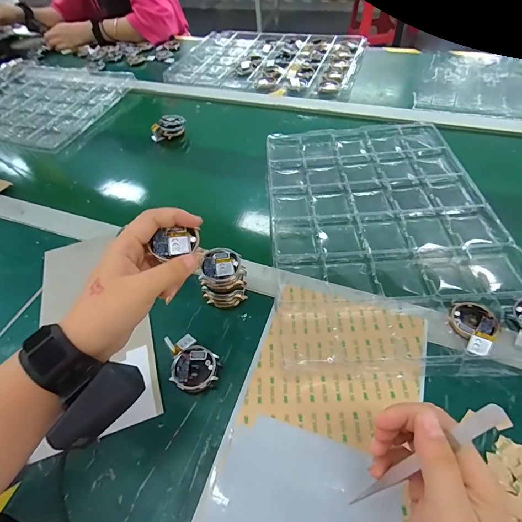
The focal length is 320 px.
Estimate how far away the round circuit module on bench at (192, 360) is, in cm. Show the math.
Edges: (188, 334), (188, 393)
Actual size: about 6.3 cm
Apparent size = 393 - 334 = 59 px
Depth = focal length * actual size / apparent size = 320 * 6.3 / 59 = 34.2 cm
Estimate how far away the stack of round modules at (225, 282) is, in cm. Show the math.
Edges: (222, 247), (222, 309)
Actual size: about 7.2 cm
Apparent size = 309 - 247 = 62 px
Depth = focal length * actual size / apparent size = 320 * 7.2 / 62 = 37.2 cm
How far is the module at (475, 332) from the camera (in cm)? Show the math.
Edges: (474, 303), (474, 355)
Actual size: about 5.5 cm
Apparent size = 355 - 303 = 52 px
Depth = focal length * actual size / apparent size = 320 * 5.5 / 52 = 33.8 cm
